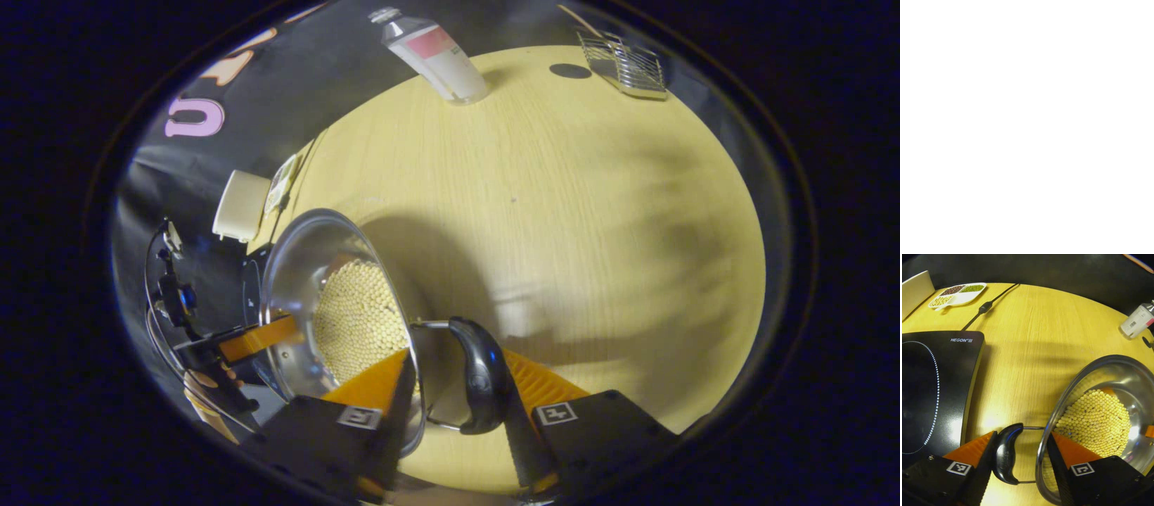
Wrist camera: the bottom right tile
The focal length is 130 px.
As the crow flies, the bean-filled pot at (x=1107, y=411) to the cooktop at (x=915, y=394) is 29.1 cm.
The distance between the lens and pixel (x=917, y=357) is 13.3 cm.
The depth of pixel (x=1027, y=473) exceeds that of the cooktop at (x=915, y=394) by 2.8 cm.
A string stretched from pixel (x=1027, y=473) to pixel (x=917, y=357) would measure 25.7 cm.
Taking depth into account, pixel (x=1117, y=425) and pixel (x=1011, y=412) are 19.1 cm apart.
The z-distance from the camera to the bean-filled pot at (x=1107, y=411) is 18.1 cm.
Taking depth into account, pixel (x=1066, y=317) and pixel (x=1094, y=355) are 11.9 cm apart.
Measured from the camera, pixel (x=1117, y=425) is 17.5 cm away.
